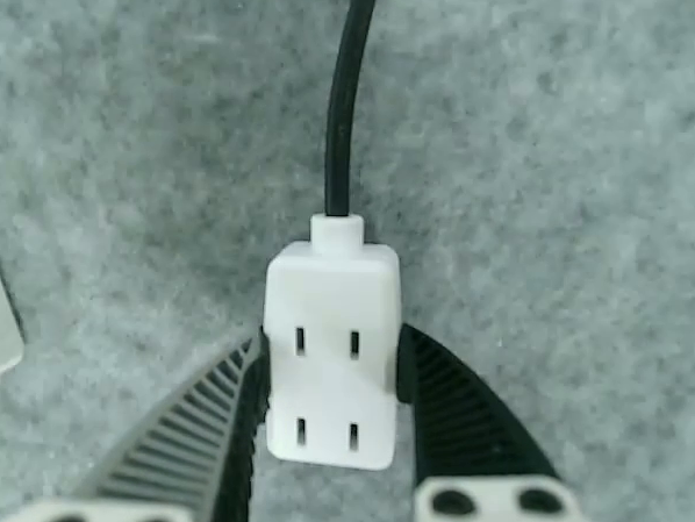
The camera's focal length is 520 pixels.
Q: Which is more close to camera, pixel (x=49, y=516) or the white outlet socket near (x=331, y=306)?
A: Pixel (x=49, y=516).
